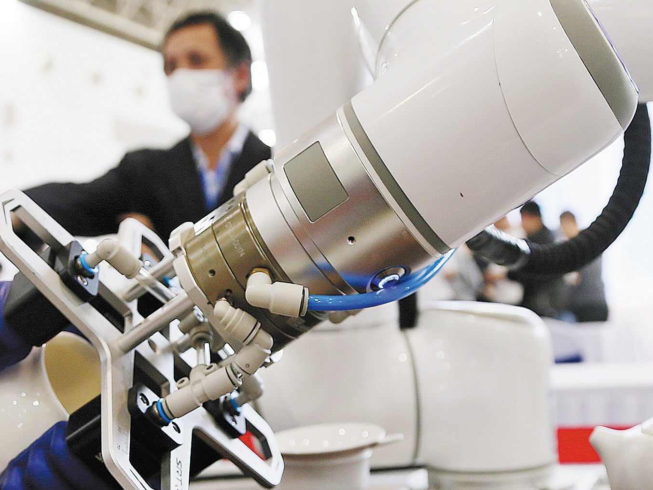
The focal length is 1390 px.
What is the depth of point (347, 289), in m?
0.709
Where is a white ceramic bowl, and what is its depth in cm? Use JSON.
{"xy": [24, 402], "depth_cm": 79.9}
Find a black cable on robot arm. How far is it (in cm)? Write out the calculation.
Position in the image: (590, 235)
Opposite edges: (510, 275), (652, 151)
Size in the image = √((652 − 510)² + (275 − 151)²) = 189 px
Physical size ≈ 11.4 cm
Depth = focal length × physical size ÷ size in the image = 1390 × 11.4 ÷ 189 = 83.8 cm
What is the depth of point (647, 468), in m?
0.791
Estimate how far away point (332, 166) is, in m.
0.685
